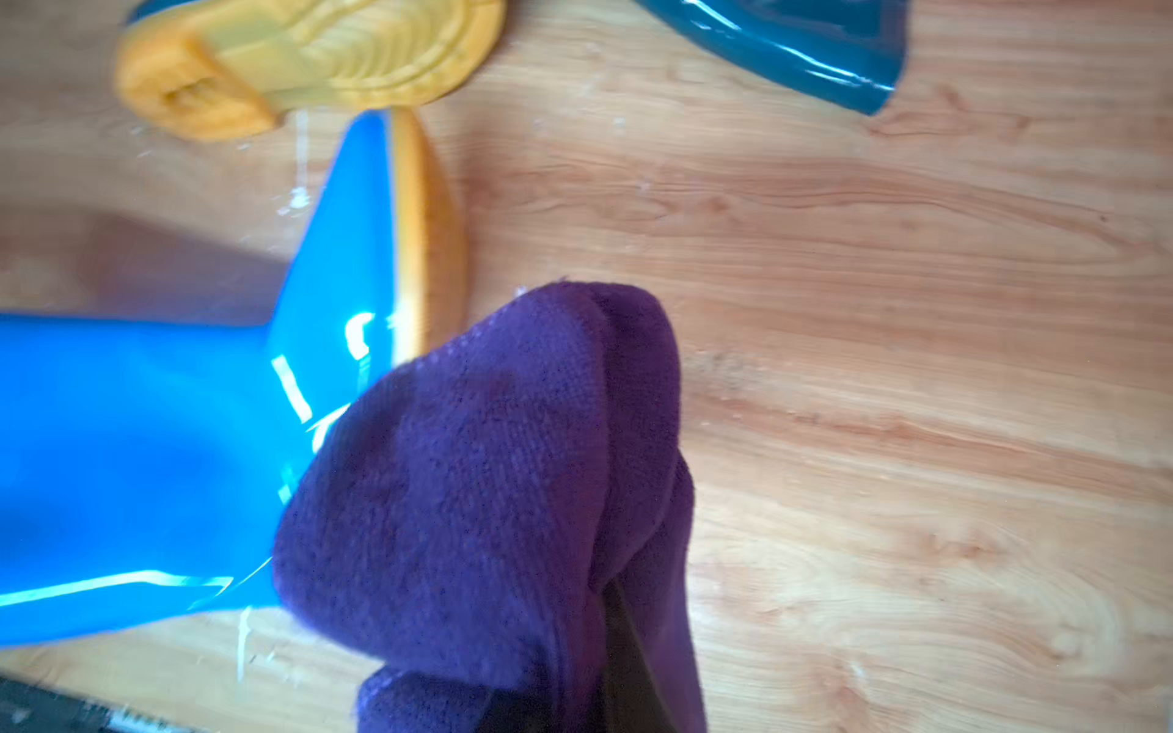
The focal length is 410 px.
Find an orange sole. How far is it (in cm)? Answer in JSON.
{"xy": [217, 65], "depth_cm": 23.7}
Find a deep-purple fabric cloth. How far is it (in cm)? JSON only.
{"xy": [495, 490], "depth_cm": 6.6}
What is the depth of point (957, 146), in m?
0.234
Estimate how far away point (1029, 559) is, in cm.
22.4
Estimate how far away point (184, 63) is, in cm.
22.9
